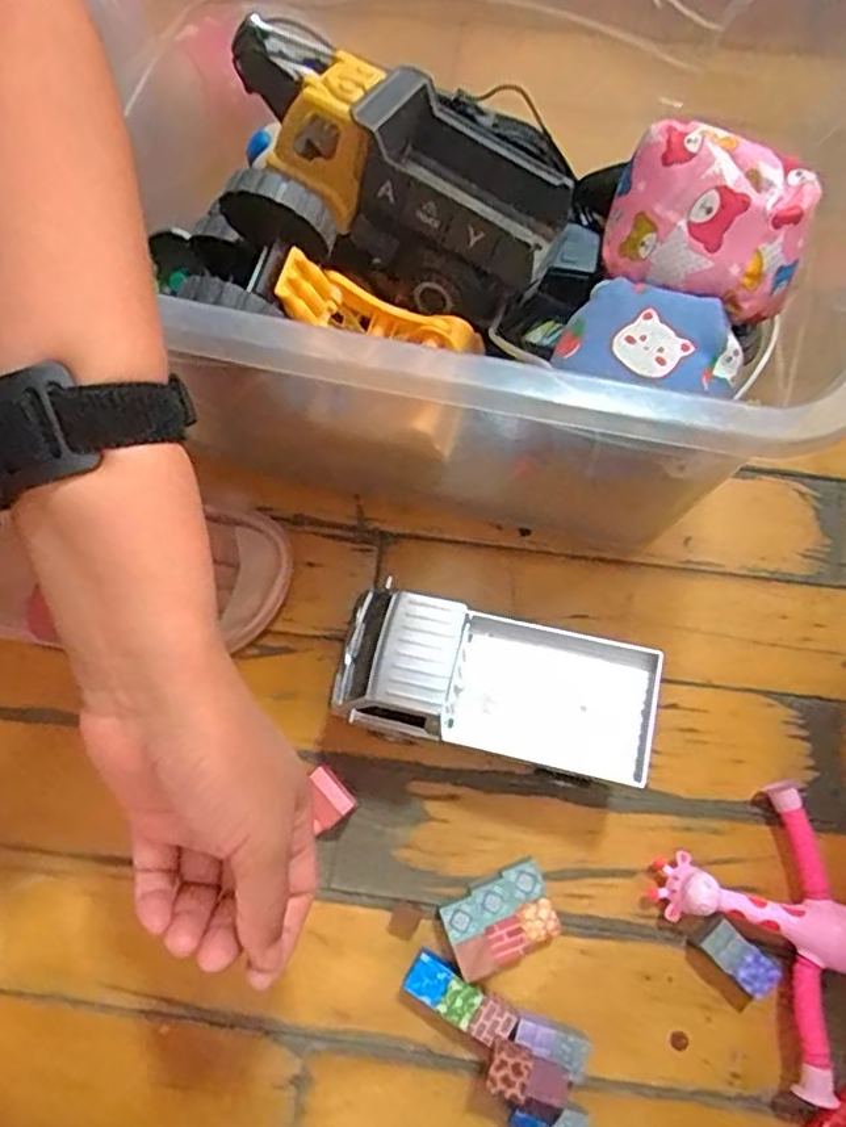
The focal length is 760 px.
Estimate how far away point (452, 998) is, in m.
0.413
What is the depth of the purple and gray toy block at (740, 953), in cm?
43.3
